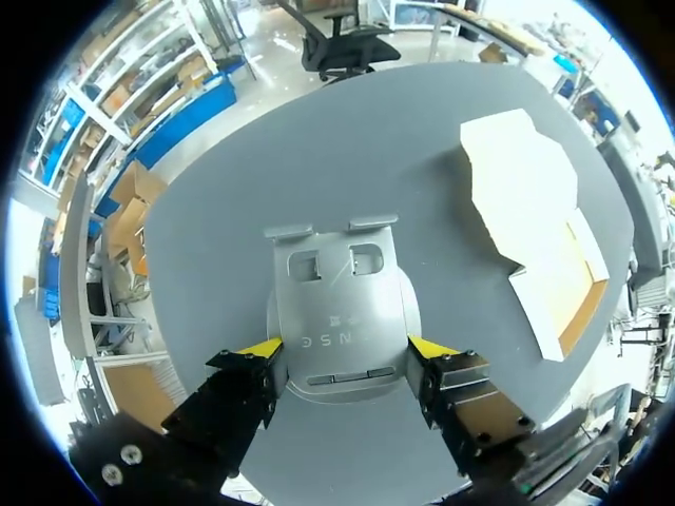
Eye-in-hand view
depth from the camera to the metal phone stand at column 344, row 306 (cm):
10.5
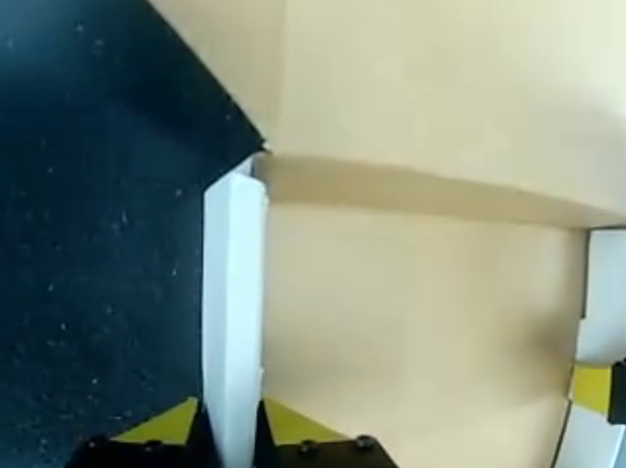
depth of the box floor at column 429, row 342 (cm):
14.2
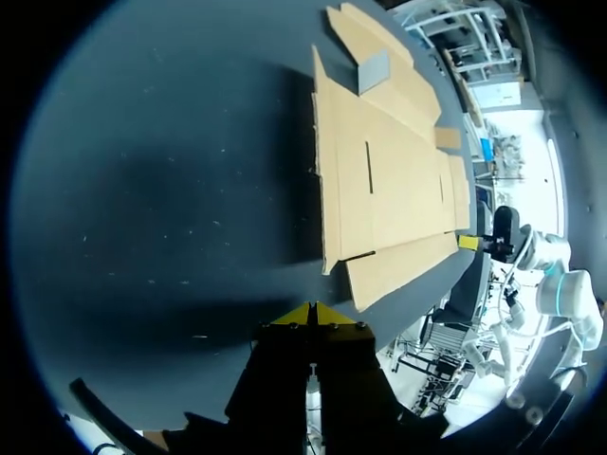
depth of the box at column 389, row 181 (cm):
17.1
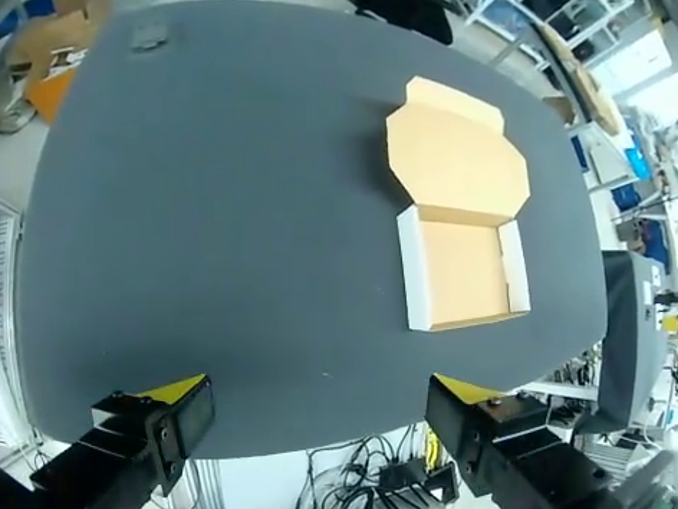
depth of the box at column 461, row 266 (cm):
39.8
